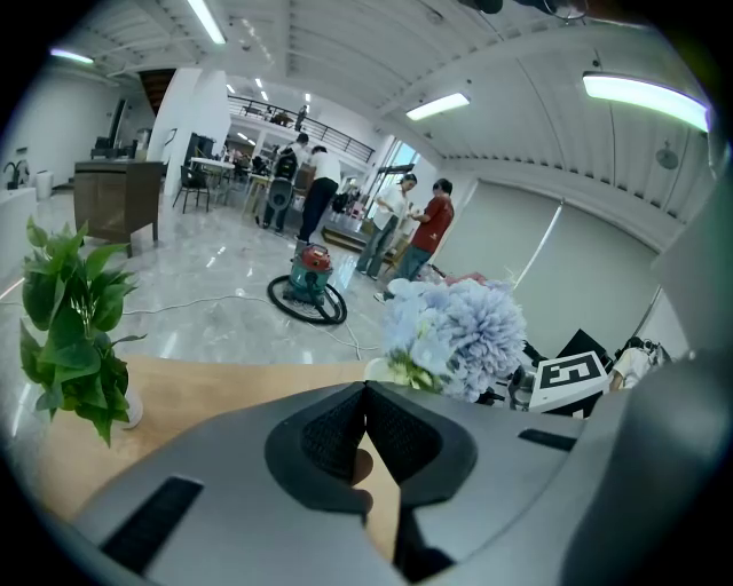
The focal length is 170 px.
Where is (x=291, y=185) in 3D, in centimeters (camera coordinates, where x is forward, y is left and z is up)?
(207.6, 100.3, 151.6)

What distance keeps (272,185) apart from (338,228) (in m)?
1.923

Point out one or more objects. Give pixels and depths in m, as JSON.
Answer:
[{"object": "red-and-green vacuum cleaner", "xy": [308, 271], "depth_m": 1.232}]

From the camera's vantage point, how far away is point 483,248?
259.6 centimetres

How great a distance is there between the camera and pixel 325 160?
2.043m

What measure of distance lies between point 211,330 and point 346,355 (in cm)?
85.3

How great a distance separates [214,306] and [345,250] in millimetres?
2582

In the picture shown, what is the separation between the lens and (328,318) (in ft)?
3.943

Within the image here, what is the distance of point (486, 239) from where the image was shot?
2.577 metres

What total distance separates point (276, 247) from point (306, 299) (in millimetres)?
1144

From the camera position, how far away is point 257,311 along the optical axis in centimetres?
108.2

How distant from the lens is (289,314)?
3.951 feet

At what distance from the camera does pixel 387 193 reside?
209.5 centimetres

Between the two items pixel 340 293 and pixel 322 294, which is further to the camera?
pixel 340 293

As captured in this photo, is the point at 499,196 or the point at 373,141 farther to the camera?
the point at 373,141

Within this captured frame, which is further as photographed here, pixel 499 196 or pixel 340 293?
pixel 499 196

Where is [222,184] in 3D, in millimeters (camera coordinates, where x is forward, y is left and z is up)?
(2517, 2784, 2182)

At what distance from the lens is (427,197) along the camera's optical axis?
3.681 meters
